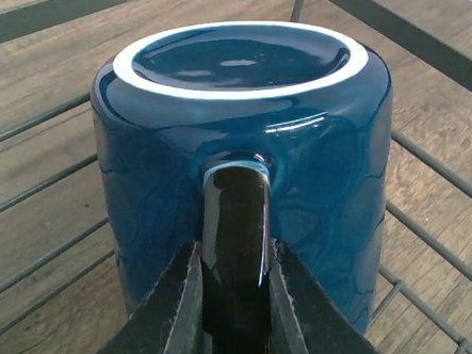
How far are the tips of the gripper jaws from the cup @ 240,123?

About 0.034 meters

